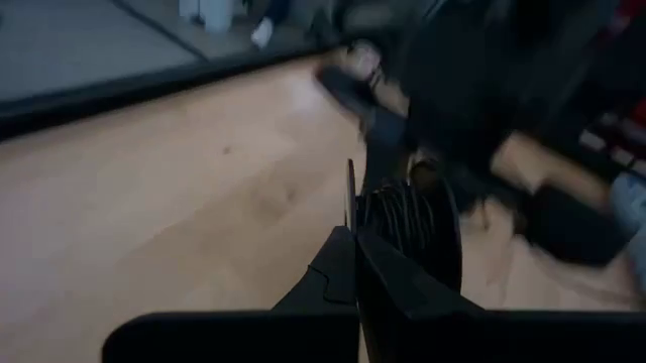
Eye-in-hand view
**How far do I need to slide sideways to line up with the disc located at (409,230), in inches? Tell me briefly.**
Something like 0.9 inches right.

**How far past the fingertips, in the pointing direction, is the disc located at (409,230), in inches? Tell me briefly.**
That'd be 0.6 inches.

